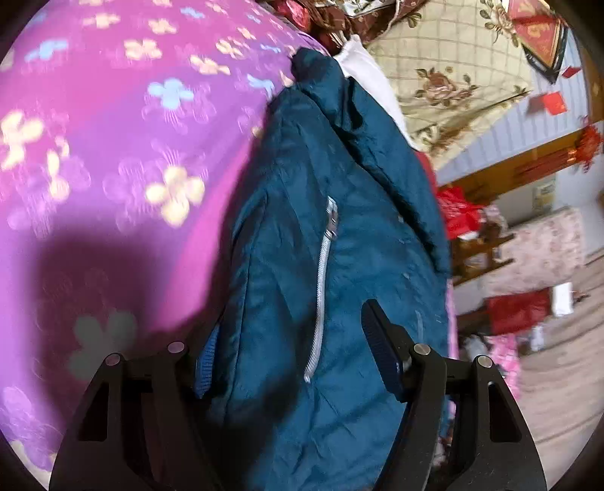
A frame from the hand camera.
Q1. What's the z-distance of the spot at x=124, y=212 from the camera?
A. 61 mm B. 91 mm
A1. B. 91 mm

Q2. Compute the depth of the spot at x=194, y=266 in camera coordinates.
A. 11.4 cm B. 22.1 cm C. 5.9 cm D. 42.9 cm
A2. A. 11.4 cm

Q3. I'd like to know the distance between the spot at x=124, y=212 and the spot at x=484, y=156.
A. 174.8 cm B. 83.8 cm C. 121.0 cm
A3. A. 174.8 cm

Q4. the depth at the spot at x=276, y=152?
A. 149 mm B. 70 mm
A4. A. 149 mm

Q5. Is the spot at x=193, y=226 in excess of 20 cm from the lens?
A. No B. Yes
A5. A. No

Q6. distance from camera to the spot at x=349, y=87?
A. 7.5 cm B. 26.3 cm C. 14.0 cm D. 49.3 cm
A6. B. 26.3 cm

